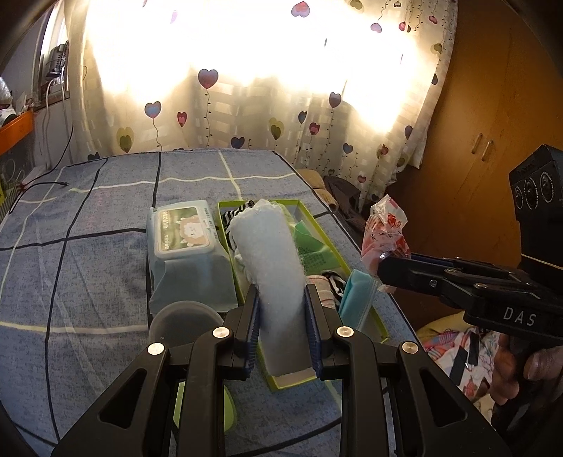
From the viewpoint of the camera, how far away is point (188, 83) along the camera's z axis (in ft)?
1.524

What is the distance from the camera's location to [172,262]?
7.42 inches

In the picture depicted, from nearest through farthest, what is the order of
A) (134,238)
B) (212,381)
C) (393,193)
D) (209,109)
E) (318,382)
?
(212,381) < (318,382) < (134,238) < (209,109) < (393,193)

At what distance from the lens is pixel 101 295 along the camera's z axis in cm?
19.6

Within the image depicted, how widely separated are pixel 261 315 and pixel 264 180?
1.361 feet

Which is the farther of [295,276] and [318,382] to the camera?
[318,382]

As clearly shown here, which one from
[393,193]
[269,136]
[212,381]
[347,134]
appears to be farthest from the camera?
[393,193]

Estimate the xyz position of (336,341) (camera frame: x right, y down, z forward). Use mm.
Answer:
(22, 41, 75)

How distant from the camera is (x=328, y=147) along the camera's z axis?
32.59 inches

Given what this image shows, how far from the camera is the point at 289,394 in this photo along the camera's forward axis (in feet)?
0.593

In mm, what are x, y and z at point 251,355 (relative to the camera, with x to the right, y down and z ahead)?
(-11, 46, 74)

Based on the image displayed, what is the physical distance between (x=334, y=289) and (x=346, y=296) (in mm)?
30

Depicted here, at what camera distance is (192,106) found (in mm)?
524

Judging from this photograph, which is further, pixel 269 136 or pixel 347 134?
pixel 347 134

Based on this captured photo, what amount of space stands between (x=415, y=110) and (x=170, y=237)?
94.6cm

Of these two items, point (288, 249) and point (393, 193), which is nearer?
point (288, 249)

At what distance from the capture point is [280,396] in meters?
0.178

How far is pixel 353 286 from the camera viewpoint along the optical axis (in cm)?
22.7

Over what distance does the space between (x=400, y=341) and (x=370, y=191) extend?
2.739ft

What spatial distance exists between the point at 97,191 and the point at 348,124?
2.888 feet

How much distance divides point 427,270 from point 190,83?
0.681 meters

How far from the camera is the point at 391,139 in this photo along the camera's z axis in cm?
76.2

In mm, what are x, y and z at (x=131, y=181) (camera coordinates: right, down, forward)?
(-315, -117, 371)
